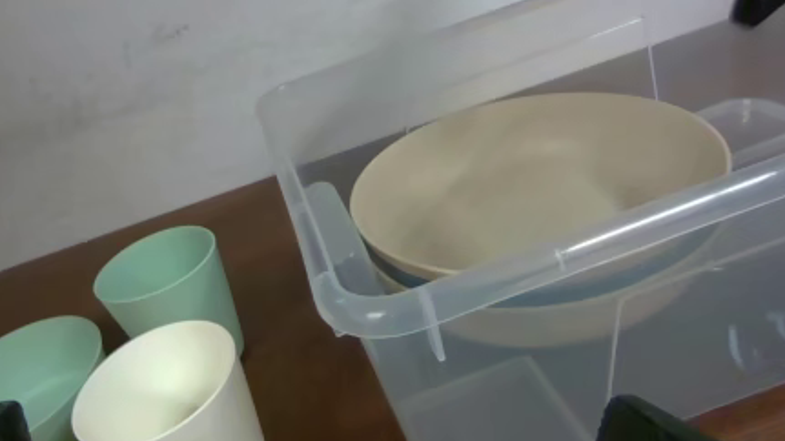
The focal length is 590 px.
Operator: The teal bowl at 31,369 is fixed in place; which horizontal direction should the container at 776,305 be shifted to reach it?
Robot: left
Operator: To end up at the container at 776,305, does the teal bowl at 31,369 have to move farther from the camera or closer to it?
Robot: closer
